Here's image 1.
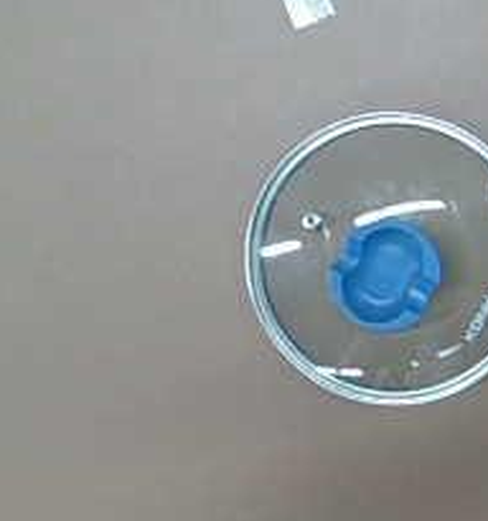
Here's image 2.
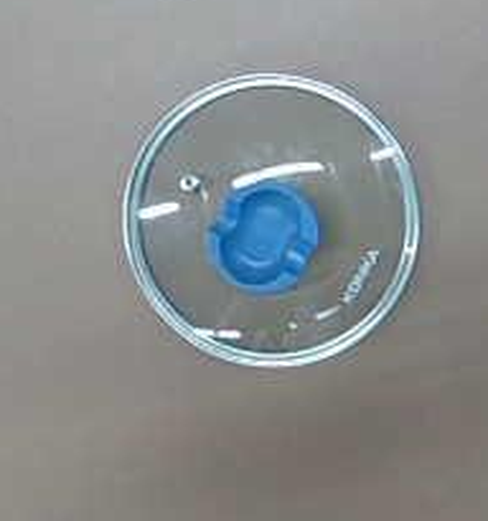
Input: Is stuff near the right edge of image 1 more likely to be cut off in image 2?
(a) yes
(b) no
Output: (b)
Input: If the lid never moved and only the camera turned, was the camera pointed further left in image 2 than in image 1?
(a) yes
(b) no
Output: (b)
